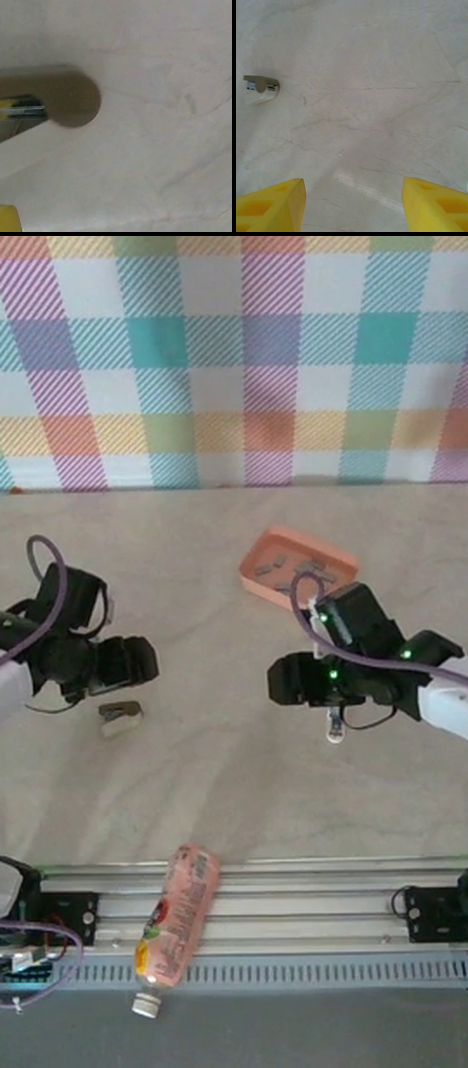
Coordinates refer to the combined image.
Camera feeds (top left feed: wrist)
* **closer to viewer the stapler @ (x=21, y=119) vs point (x=179, y=213):** The stapler @ (x=21, y=119).
* **closer to viewer point (x=204, y=14) vs point (x=33, y=91):** Point (x=33, y=91).
* **closer to viewer point (x=16, y=154) vs point (x=210, y=73):** Point (x=16, y=154).
* **closer to viewer point (x=6, y=115) vs point (x=132, y=88):** Point (x=6, y=115).
* **distance between the stapler @ (x=21, y=119) and point (x=179, y=213):** 110 mm.
* **point-to-point distance point (x=16, y=154)–point (x=210, y=73):** 112 mm.
